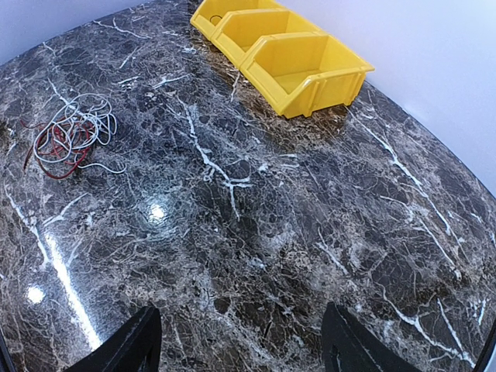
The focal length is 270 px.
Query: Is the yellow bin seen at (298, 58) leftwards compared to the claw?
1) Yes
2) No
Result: 2
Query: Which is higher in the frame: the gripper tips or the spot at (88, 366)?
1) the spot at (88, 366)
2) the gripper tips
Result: 2
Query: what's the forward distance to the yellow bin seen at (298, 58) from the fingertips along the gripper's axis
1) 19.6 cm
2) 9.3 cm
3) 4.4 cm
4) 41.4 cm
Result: 4
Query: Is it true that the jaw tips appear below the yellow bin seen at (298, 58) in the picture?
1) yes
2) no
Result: 1
